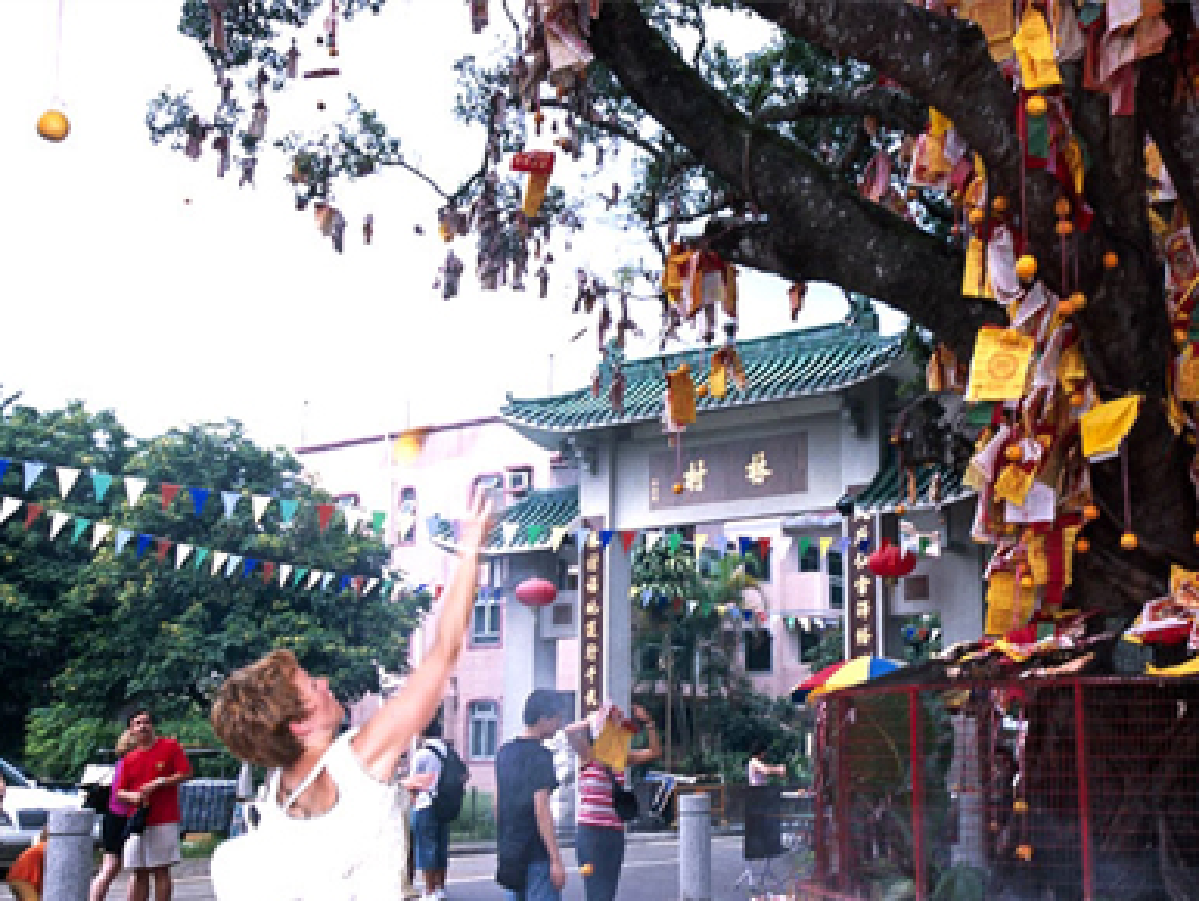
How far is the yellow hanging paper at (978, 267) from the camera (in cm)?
680.9
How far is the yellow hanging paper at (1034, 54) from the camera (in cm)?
558.6
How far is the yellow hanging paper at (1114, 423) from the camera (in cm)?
645.7
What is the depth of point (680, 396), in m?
8.570
